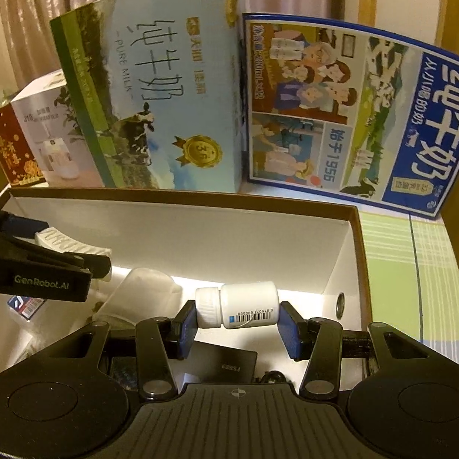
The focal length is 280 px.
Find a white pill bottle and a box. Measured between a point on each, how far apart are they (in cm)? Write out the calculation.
White pill bottle: at (252, 304), depth ≈ 13.5 cm
Box: at (149, 59), depth ≈ 22.2 cm
Offset across the image ≈ 23.3 cm
Depth offset = 22.2 - 13.5 = 8.7 cm
Straight-line distance = sqrt(offset across the image^2 + depth offset^2) = sqrt(23.3^2 + 8.7^2) = 24.9 cm
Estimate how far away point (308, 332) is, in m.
0.098
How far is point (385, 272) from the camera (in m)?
0.275
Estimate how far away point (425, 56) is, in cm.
18.0
